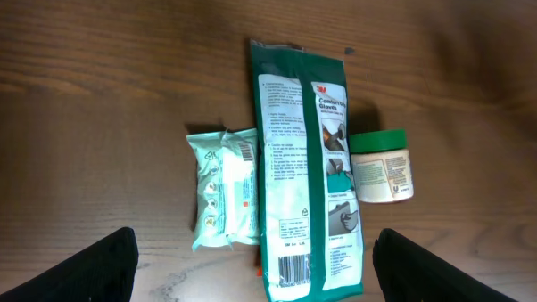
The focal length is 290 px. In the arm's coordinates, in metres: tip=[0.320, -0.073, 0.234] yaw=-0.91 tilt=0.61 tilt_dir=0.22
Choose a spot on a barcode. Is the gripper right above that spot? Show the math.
Barcode: at (292, 271)
Where the gripper would land: (190, 190)
Gap right in the picture ≈ 0.099 m
Gap up in the picture ≈ -0.080 m
Picture right, in the arm's axes = (cos(yaw), sin(yaw)) = (cos(-0.91), sin(-0.91)) = (0.614, -0.790)
Picture up, in the arm's axes = (-sin(yaw), cos(yaw)) = (0.790, 0.614)
Move = gap right * picture right + gap up * picture up = 0.099 * (0.614, -0.790) + (-0.080) * (0.790, 0.614) = (-0.002, -0.127) m
Target = tip + move = (0.320, -0.073) + (-0.002, -0.127) = (0.318, -0.200) m
Length of the move = sqrt((-0.002)^2 + (-0.127)^2) = 0.127 m
Lined up (within 0.02 m)? 0.127 >= 0.02, so no
